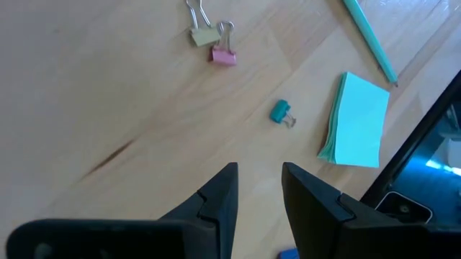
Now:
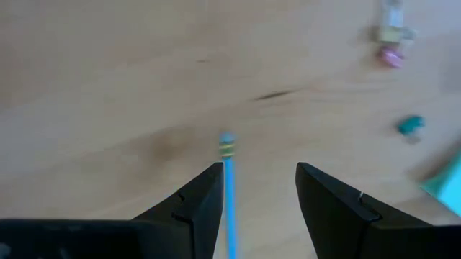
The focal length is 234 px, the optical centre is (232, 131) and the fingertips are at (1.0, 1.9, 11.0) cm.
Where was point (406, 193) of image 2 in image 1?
[312, 168]
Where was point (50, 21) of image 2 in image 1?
out of view
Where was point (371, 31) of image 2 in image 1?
[188, 36]
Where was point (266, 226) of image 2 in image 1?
out of view
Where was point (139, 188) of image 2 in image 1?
out of view
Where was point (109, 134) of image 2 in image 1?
out of view
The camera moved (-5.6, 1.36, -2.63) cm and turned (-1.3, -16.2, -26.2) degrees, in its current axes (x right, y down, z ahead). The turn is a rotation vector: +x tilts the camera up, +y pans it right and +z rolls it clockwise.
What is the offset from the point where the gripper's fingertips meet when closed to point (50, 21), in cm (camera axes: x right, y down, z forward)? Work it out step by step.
In image 1: out of view, so can't triangulate
Estimated depth: about 13.4 cm
Right of the camera: about -10.6 cm
Down from the camera: about -6.4 cm
Offset = (right, down, depth) - fingertips = (-10.6, -6.4, 13.4) - (1.0, 1.9, 11.0) = (-11.6, -8.3, 2.4) cm
Between the fingers? no
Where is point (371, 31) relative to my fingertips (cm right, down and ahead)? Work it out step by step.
In image 1: (188, 36)
Lens distortion: small
Corrected for the turn = (188, 36) rotated by (1.3, 16.2, 26.2) degrees = (301, 34)
Parallax in x = 301 - 371 = -70 px
Pixels from centre = 301 - 232 = 69 px
Depth = (focal length * move right - pixels from centre * move ahead) / parallax = (234 * (-5.6) - 69 * (-2.63)) / (-70) = (-1310.4 - (-181.47)) / (-70) = -1128.93 / (-70) = 16.1 cm
Right of the camera: about 9.7 cm
Down from the camera: about -7.0 cm
Offset = (right, down, depth) - fingertips = (9.7, -7.0, 16.1) - (1.0, 1.9, 11.0) = (8.7, -8.9, 5.1) cm
Between the fingers? no
